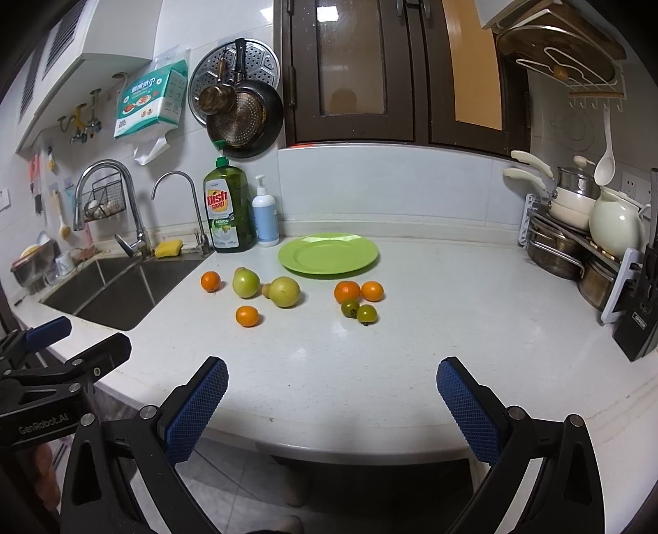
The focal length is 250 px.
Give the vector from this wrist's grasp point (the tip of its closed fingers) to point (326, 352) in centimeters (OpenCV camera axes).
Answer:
(-0.9, 5.5, 19.4)

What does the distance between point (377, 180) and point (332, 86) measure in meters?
0.321

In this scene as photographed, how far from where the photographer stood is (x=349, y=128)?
0.619 metres

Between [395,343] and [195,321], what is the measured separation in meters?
0.324

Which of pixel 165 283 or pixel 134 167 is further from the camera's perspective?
pixel 134 167

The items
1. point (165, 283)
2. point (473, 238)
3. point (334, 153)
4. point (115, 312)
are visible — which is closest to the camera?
point (115, 312)

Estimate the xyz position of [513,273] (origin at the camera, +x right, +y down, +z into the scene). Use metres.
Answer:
(0.421, -0.020, 0.484)

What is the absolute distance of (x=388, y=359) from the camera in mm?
306

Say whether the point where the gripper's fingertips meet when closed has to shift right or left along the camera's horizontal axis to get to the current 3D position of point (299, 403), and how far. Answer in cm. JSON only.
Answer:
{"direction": "left", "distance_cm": 3.7}

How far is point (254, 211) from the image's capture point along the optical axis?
60.7 centimetres

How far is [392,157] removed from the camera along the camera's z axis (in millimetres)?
585

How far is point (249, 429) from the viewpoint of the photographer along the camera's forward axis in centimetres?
22.2

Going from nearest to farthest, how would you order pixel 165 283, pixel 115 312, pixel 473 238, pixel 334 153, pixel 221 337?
1. pixel 221 337
2. pixel 115 312
3. pixel 165 283
4. pixel 334 153
5. pixel 473 238

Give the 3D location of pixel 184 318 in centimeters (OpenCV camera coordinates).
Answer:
(-26.2, 6.5, 39.0)

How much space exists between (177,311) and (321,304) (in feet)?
0.889

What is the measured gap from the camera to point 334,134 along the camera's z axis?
2.071 ft

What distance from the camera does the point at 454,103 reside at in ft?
1.734

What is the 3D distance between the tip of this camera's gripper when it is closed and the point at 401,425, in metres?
0.160

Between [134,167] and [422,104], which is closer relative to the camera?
[422,104]

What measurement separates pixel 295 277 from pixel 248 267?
0.130 metres

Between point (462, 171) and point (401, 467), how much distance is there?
0.675 m

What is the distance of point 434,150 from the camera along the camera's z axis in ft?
1.835

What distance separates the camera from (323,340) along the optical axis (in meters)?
0.344

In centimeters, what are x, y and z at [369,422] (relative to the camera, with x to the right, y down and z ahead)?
(3.8, 14.4, 23.0)

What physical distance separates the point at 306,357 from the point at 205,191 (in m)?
0.490

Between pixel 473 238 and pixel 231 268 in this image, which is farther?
pixel 473 238

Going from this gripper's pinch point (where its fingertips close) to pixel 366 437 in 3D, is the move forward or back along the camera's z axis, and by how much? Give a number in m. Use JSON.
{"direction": "forward", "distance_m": 0.086}
